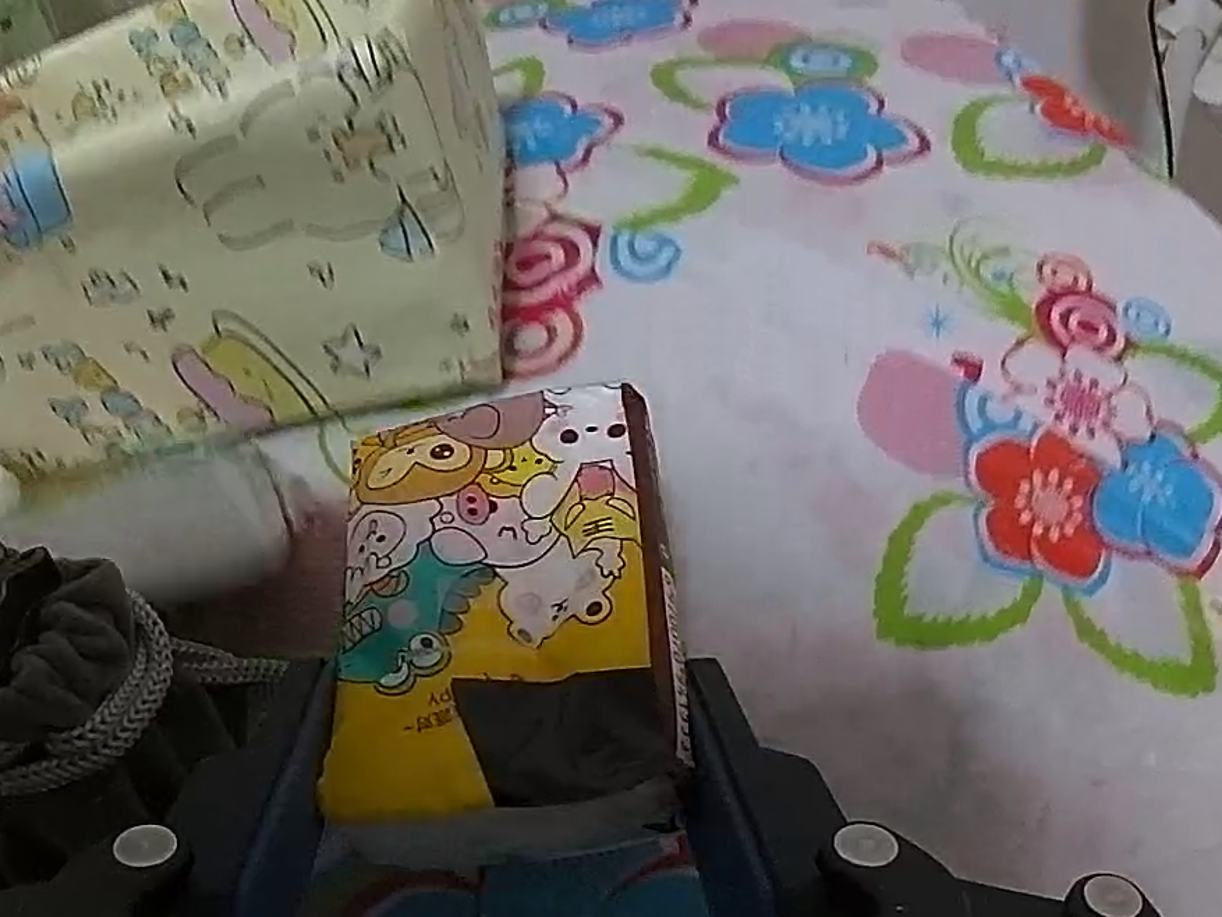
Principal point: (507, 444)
With the camera at the origin and axes x right, y down, z forward, what are the coordinates of the yellow cartoon tissue pack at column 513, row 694 in inches? [0.1, 1.1, 4.1]
